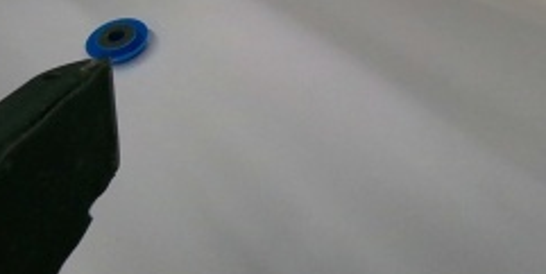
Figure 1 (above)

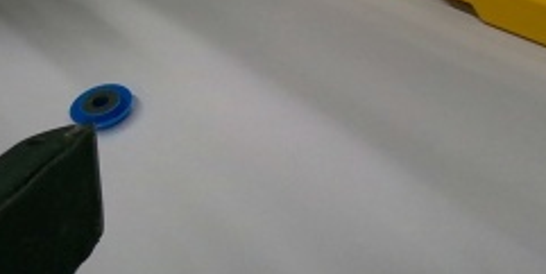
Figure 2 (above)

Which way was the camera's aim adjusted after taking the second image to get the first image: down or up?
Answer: Down
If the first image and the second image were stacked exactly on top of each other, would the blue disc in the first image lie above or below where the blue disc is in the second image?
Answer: Above
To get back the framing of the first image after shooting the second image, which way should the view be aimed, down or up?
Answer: Down
